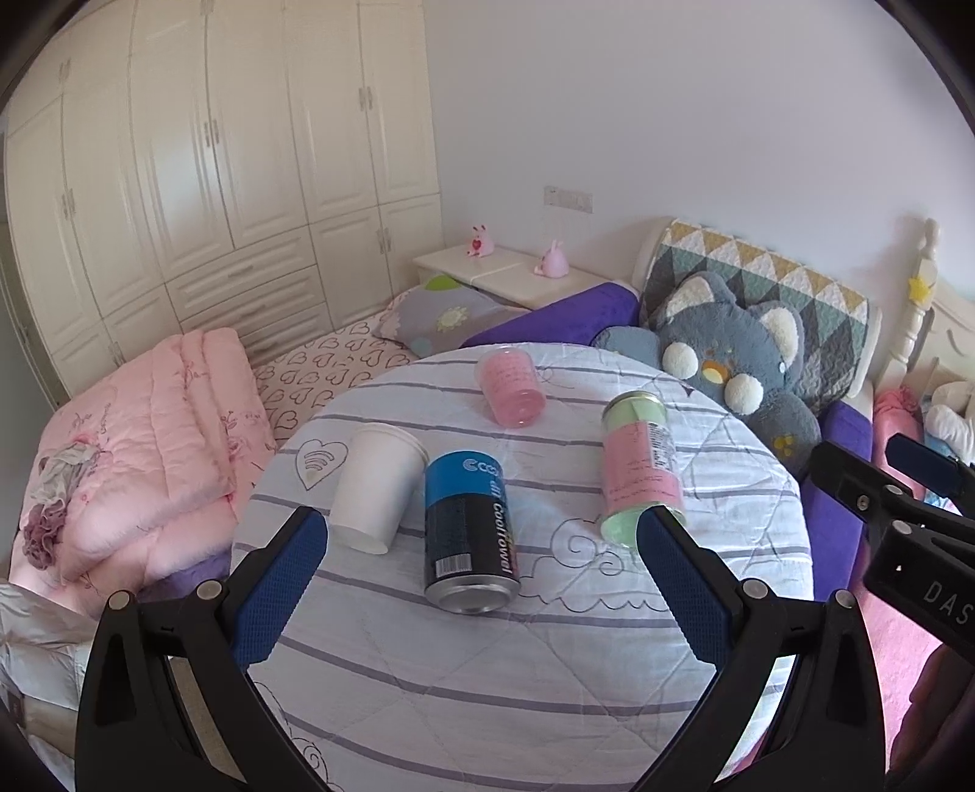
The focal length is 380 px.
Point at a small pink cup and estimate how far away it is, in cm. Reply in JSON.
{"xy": [509, 387], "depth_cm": 37.0}
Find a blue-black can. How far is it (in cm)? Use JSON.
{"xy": [470, 530], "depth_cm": 23.5}
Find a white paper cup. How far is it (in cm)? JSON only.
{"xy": [378, 485], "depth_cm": 27.8}
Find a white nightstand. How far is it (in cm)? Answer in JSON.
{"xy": [506, 275], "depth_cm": 143.8}
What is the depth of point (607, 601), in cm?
23.7
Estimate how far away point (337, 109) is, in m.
1.33
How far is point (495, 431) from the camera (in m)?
0.39
